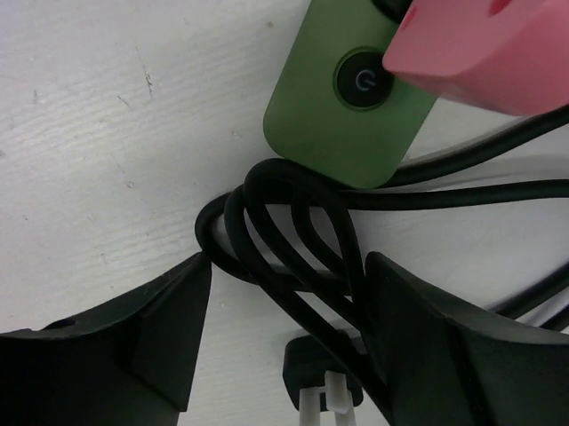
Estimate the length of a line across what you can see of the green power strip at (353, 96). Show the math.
Actual span: about 5.1 cm
Endpoints: (321, 173), (387, 18)
Span in pixels = sqrt((387 - 321)^2 + (173 - 18)^2) = 168 px
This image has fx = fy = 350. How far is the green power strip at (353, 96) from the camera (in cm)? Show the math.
Depth = focal length * actual span / span in pixels = 350 * 5.1 / 168 = 10.6 cm
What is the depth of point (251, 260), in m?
0.13
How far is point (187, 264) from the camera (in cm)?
12.6
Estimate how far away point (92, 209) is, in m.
0.15
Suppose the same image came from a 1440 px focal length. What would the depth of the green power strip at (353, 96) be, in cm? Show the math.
Depth = focal length * actual span / span in pixels = 1440 * 5.1 / 168 = 43.7 cm
